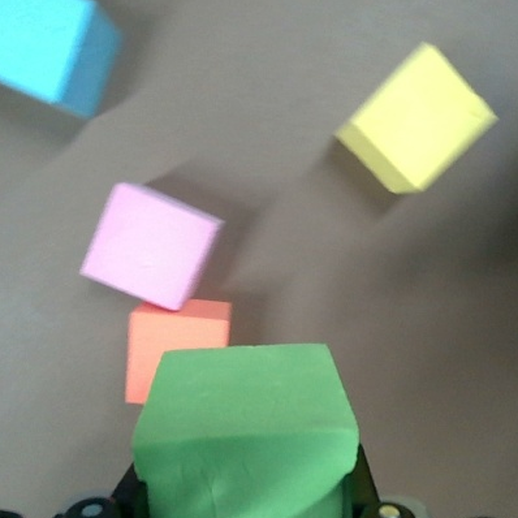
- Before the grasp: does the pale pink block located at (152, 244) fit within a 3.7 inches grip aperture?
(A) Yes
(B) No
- A
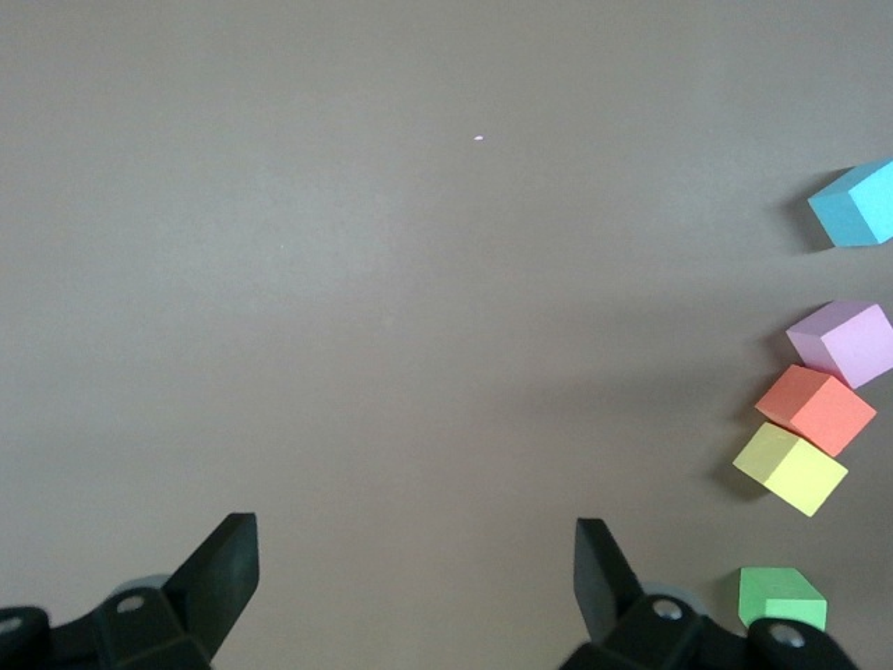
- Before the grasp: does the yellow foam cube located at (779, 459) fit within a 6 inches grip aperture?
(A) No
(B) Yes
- B
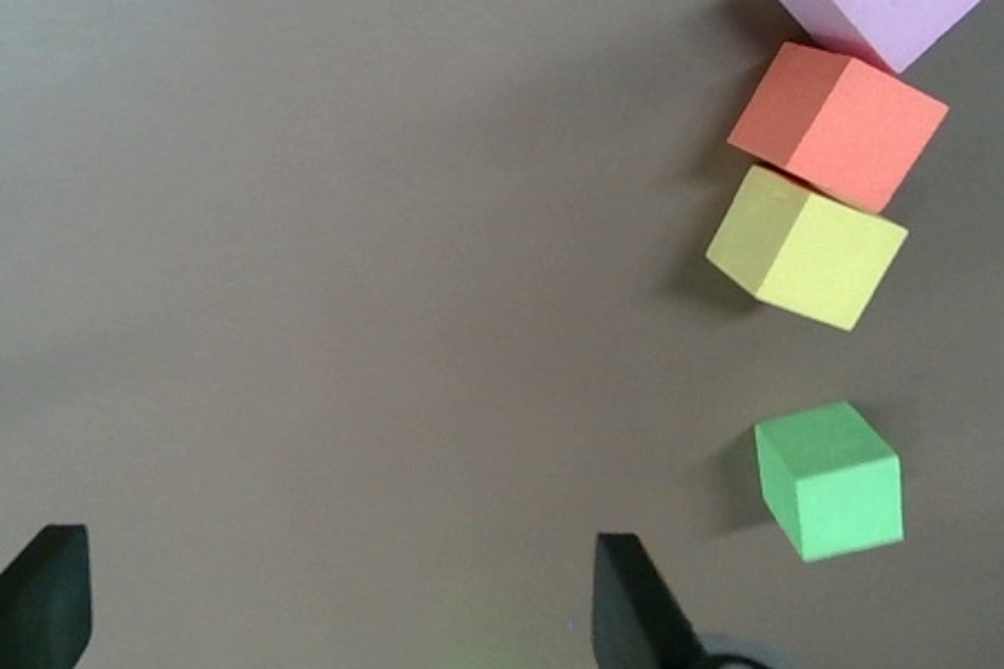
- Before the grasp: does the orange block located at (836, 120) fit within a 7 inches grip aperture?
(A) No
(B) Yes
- B
